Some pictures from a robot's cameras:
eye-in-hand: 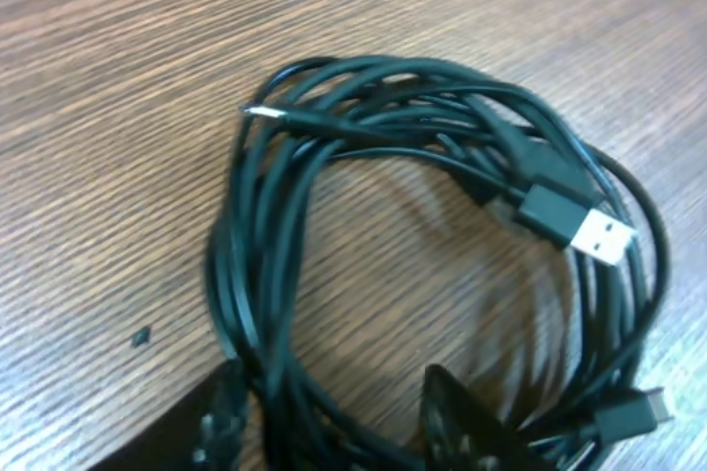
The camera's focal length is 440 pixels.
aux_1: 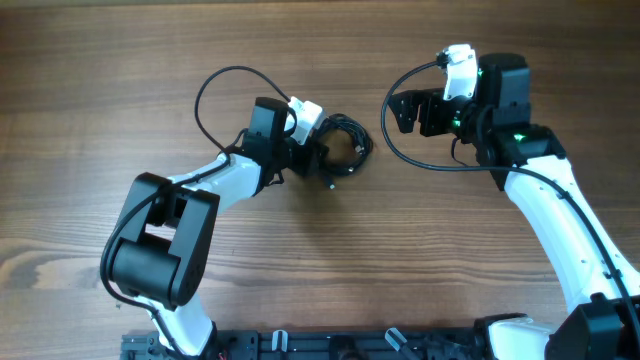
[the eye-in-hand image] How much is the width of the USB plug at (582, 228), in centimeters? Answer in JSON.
{"estimate_cm": 1.1}
